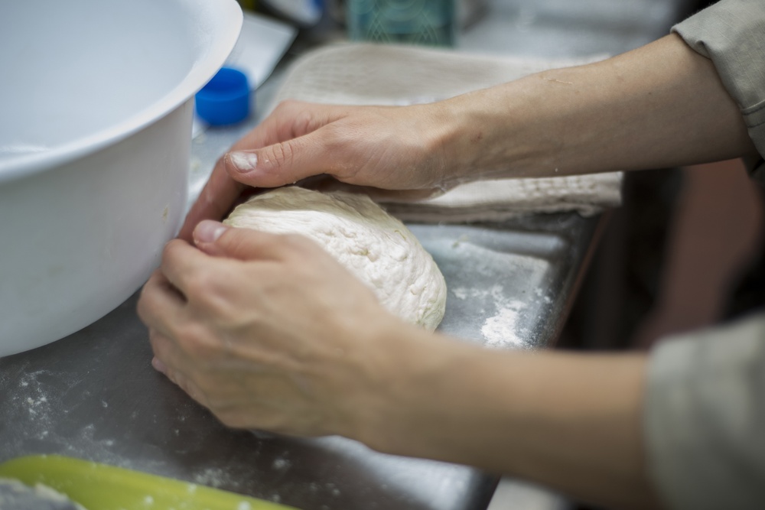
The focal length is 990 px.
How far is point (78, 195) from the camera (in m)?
0.521
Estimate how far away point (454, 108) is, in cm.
66.3
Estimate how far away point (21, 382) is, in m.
0.590
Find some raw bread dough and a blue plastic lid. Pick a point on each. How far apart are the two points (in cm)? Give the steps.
Raw bread dough: at (356, 245), depth ≈ 60.8 cm
Blue plastic lid: at (224, 98), depth ≈ 81.0 cm
Offset across the image ≈ 16.7 cm
Depth offset = 81.0 - 60.8 = 20.2 cm
Total distance = sqrt(offset across the image^2 + depth offset^2) = sqrt(16.7^2 + 20.2^2) = 26.2 cm
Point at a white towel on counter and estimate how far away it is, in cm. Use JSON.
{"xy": [429, 86], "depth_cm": 83.7}
